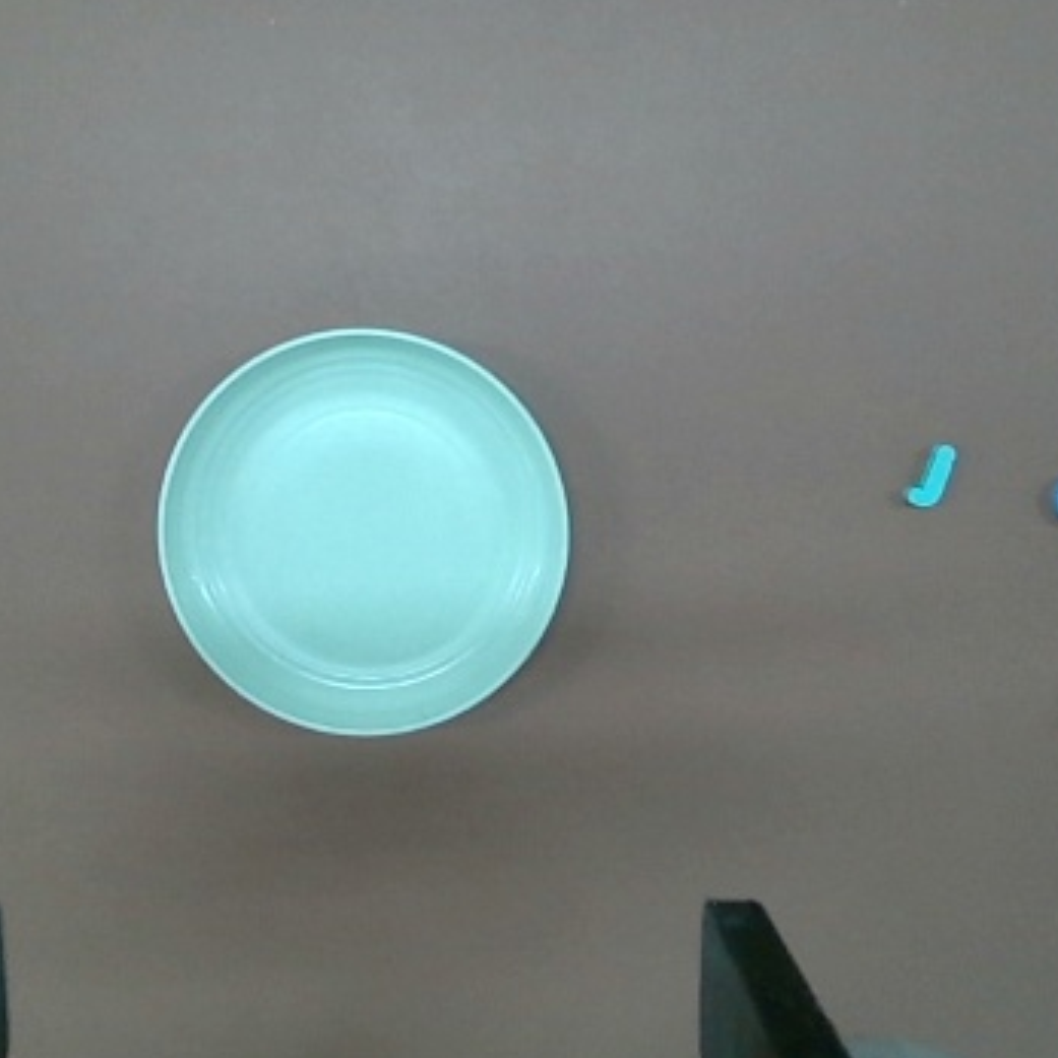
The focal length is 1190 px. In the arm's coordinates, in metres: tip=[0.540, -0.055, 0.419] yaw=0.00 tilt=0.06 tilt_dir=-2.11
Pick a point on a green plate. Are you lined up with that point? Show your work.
Green plate: pixel (364, 513)
Going straight down, the gripper lands at: (436, 485)
Gap right in the picture ≈ -0.036 m
Gap up in the picture ≈ -0.014 m
Picture right, in the arm's axes = (cos(yaw), sin(yaw)) = (cos(0.00), sin(0.00)) = (1.000, 0.000)
Picture up, in the arm's axes = (-sin(yaw), cos(yaw)) = (0.000, 1.000)
Move = gap right × picture right + gap up × picture up = -0.036 × (1.000, 0.000) + (-0.014) × (0.000, 1.000) = (-0.036, -0.014) m
New position = tip + move = (0.540, -0.055) + (-0.036, -0.014) = (0.504, -0.069) m
Length of the move = √((-0.036)² + (-0.014)²) = 0.039 m
Lined up (within 0.02 m)? 0.039 ≥ 0.02, so no
